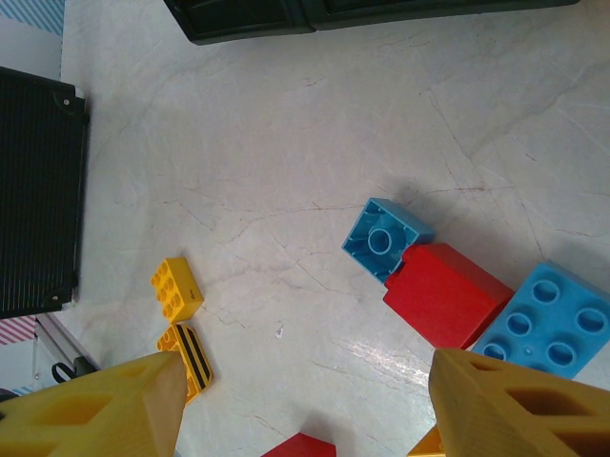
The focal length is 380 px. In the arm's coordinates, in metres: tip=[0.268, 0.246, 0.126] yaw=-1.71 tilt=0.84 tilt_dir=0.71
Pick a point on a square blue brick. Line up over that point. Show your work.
Square blue brick: at (551, 327)
Spot straight below the gripper: (434, 319)
Error right in the picture ≈ 0.040 m
Error up in the picture ≈ 0.000 m
Picture right, in the arm's axes = (cos(yaw), sin(yaw)) = (cos(-1.71), sin(-1.71)) = (-0.139, -0.990)
Picture up, in the arm's axes = (-sin(yaw), cos(yaw)) = (0.990, -0.139)
Move = error right × picture right + error up × picture up = 0.040 × (-0.139, -0.990) + 0.000 × (0.990, -0.139) = (-0.006, -0.040) m
Goal = tip + move = (0.268, 0.246) + (-0.006, -0.040) = (0.262, 0.206) m
Length of the move = √((-0.006)² + (-0.040)²) = 0.040 m
Lined up already (within 0.02 m)? 0.040 ≥ 0.02, so no
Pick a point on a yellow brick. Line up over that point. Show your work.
Yellow brick: at (178, 294)
Spot straight below the gripper: (434, 319)
Error right in the picture ≈ -0.221 m
Error up in the picture ≈ -0.006 m, ignoring height (the point only appears above the landing spot because of the viewpoint)
Picture right, in the arm's axes = (cos(yaw), sin(yaw)) = (cos(-1.71), sin(-1.71)) = (-0.139, -0.990)
Picture up, in the arm's axes = (-sin(yaw), cos(yaw)) = (0.990, -0.139)
Move = error right × picture right + error up × picture up = -0.221 × (-0.139, -0.990) + (-0.006) × (0.990, -0.139) = (0.025, 0.220) m
Goal = tip + move = (0.268, 0.246) + (0.025, 0.220) = (0.293, 0.466) m
Length of the move = √(0.025² + 0.220²) = 0.221 m
Lined up already (within 0.02 m)? 0.221 ≥ 0.02, so no
